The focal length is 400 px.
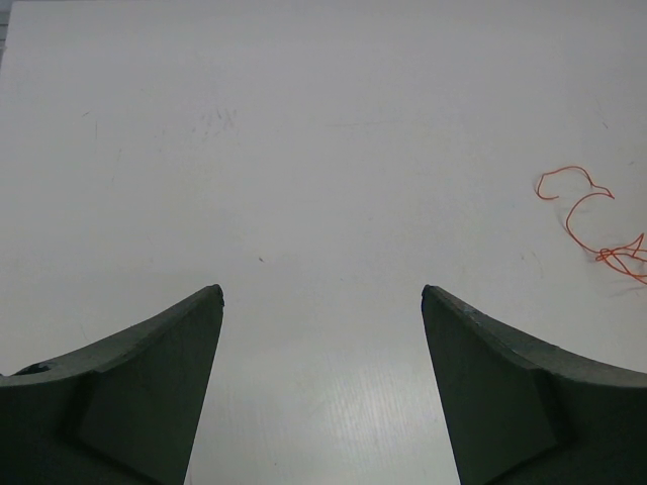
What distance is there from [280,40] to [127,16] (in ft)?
0.705

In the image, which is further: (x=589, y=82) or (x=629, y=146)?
(x=589, y=82)

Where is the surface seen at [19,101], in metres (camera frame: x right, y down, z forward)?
(-0.370, -0.178, 0.474)

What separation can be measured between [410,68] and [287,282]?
370mm

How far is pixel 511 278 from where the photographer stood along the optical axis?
450 millimetres

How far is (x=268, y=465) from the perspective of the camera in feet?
1.143

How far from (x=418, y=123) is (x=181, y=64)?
32.5cm

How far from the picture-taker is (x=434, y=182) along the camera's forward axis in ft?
1.612

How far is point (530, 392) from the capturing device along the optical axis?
72mm

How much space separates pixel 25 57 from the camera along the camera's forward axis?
1.647 ft

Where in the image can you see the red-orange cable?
(604,254)

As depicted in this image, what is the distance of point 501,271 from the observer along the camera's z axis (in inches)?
17.79

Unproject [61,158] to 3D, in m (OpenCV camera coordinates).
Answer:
(-0.303, -0.104, 0.448)

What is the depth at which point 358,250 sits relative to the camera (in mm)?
442

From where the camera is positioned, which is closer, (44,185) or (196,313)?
(196,313)

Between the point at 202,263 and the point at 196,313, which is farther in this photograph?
the point at 202,263

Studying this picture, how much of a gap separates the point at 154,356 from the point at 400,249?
37.9 cm

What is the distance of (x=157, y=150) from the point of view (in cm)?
46.6
